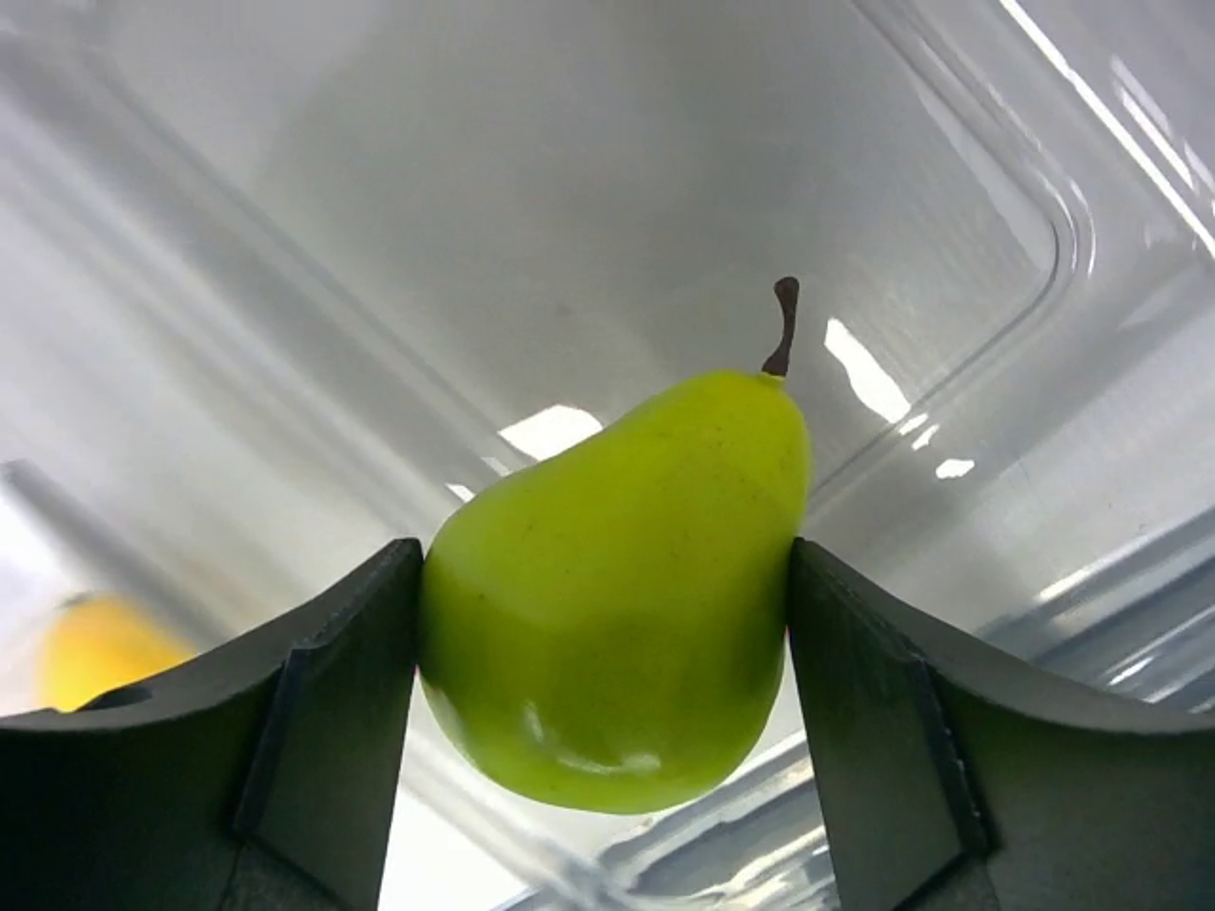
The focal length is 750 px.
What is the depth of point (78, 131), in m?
0.265
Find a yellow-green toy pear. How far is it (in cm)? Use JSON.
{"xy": [617, 591], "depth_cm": 12.2}
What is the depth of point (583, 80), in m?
0.231
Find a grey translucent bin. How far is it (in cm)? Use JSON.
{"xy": [572, 249], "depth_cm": 25.0}
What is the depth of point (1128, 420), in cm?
23.8
